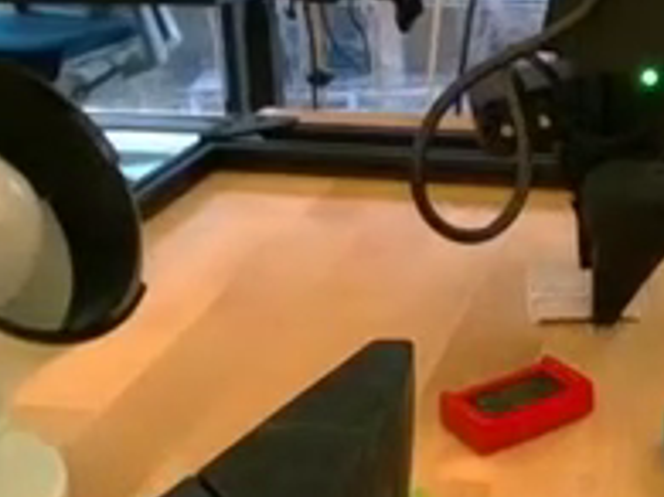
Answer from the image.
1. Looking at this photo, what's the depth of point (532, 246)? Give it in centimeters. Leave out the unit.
67.8
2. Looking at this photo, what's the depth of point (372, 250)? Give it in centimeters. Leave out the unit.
69.6
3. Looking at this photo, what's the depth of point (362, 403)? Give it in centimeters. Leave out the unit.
9.0
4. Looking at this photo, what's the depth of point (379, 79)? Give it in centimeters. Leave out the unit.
247.6
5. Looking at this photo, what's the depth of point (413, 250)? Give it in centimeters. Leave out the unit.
69.2
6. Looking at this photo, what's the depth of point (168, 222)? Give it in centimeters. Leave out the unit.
75.8
